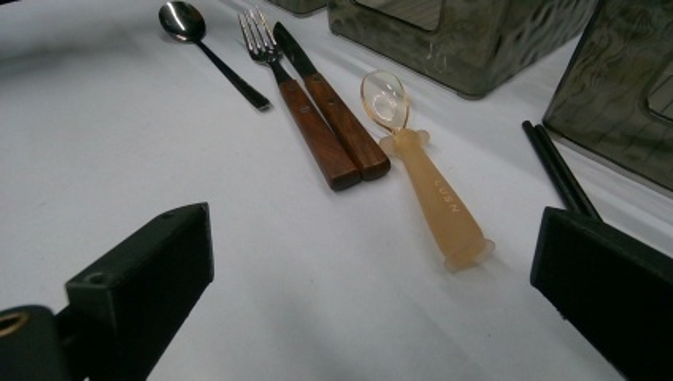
1. Which is nearer to us in this shot, the metal spoon near (180,19) or pixel (630,213)?
[A] the metal spoon near (180,19)
[B] pixel (630,213)
B
2. In this picture, how far from the camera is pixel (402,143)?
[A] 36 cm
[B] 18 cm
[C] 4 cm
[D] 9 cm
B
3. What's the depth to pixel (415,48)?
[A] 8 cm
[B] 14 cm
[C] 22 cm
C
4. From the camera's point of view, how much farther is pixel (83,37) than pixel (237,326)?
[A] 92 cm
[B] 19 cm
[C] 42 cm
B
5. Checking: how far is the metal spoon near (180,19) from pixel (321,194)?
[A] 38 cm
[B] 23 cm
B
6. distance camera pixel (321,194)
[A] 17 cm
[B] 11 cm
[C] 28 cm
A
